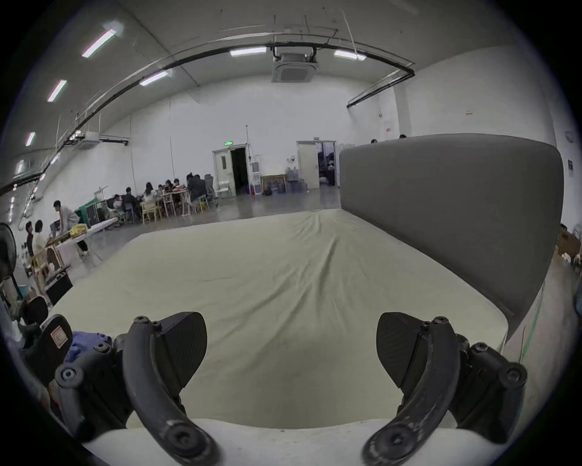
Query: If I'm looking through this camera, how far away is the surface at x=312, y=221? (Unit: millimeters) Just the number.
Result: 1181
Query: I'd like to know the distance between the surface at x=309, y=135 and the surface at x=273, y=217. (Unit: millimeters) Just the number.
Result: 6524
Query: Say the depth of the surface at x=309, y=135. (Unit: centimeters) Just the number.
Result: 648.5
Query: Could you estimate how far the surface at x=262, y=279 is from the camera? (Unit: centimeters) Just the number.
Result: 59.5
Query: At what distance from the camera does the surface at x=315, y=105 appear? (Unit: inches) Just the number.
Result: 236.8
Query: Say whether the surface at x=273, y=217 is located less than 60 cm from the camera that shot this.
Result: no
